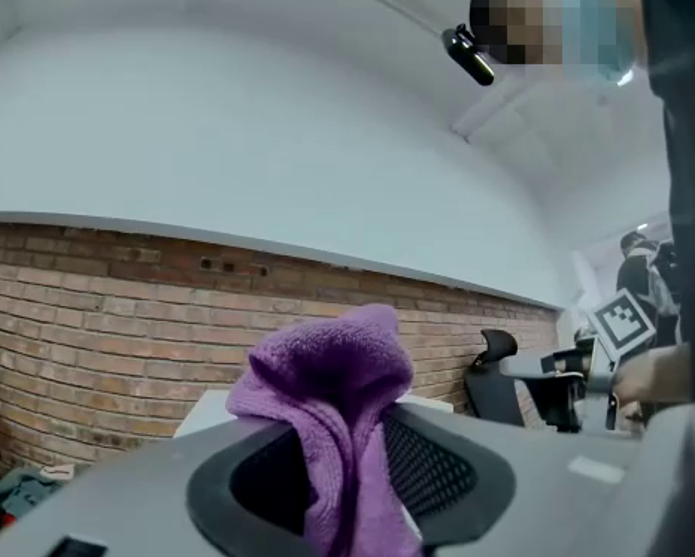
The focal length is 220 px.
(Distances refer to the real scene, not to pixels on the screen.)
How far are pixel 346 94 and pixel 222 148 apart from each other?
0.821m

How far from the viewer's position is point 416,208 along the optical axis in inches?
40.32

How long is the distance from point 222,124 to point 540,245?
2673 millimetres

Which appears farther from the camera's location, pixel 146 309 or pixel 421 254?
pixel 421 254

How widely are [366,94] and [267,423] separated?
1600 millimetres

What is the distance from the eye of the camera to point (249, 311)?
0.700m

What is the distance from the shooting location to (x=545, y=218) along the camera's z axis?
7.545ft

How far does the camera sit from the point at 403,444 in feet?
0.262

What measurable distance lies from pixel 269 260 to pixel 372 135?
820 millimetres

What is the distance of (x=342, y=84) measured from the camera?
3.583ft

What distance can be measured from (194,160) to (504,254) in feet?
5.746

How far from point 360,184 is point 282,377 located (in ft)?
3.009

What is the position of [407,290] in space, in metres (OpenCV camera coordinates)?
(0.284, 0.055, 1.039)

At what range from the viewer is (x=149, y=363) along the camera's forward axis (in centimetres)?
50.9

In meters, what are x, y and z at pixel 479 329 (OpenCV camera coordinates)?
(0.800, 0.299, 1.234)

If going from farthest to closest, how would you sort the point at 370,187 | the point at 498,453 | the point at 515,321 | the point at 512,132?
the point at 512,132
the point at 515,321
the point at 370,187
the point at 498,453

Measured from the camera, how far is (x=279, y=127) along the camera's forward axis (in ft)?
2.615

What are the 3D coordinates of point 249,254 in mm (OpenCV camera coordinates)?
(-342, -87, 751)

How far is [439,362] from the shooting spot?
3.318 ft

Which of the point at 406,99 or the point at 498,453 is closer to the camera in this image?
the point at 498,453

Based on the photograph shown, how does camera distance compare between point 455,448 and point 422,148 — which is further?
point 422,148

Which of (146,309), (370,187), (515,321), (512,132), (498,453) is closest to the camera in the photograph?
(498,453)

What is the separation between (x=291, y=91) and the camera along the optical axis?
0.893 m
